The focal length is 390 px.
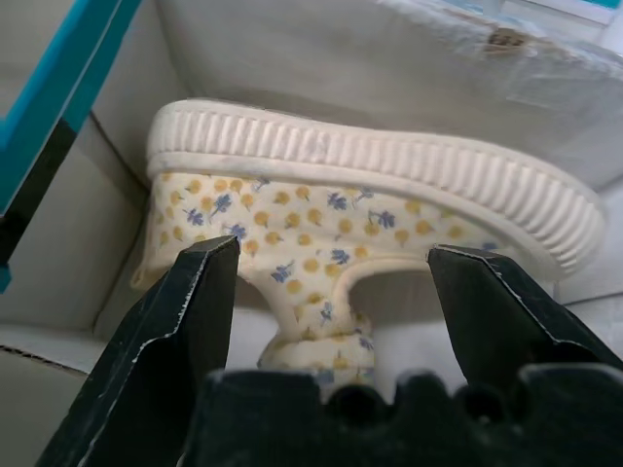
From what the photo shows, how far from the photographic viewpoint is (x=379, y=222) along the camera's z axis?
0.132 meters

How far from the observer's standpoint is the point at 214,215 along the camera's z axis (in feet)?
0.438

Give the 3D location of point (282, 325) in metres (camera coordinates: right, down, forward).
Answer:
(-0.008, 0.031, 0.130)

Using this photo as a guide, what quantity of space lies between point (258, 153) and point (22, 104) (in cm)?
6.8

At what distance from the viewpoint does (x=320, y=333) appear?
12.4 cm

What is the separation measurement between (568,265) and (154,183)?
0.154 m

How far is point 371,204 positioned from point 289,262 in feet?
0.111

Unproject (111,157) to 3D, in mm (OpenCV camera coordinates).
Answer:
(-78, -30, 152)

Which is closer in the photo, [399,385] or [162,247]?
[399,385]

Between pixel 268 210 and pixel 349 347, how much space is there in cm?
5.3

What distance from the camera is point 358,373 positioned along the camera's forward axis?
0.116 metres

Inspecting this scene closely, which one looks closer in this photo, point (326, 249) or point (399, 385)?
point (399, 385)

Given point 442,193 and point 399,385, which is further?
point 442,193

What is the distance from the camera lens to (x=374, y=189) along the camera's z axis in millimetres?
129

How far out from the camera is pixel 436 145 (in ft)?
0.417

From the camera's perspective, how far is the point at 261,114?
0.447 ft

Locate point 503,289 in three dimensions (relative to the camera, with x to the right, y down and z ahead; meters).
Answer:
(0.037, 0.011, 0.071)

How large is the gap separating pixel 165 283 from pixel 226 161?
0.076 meters

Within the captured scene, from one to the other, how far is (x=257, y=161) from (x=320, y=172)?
0.075ft

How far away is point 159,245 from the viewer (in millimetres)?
139

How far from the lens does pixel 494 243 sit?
13.2 centimetres
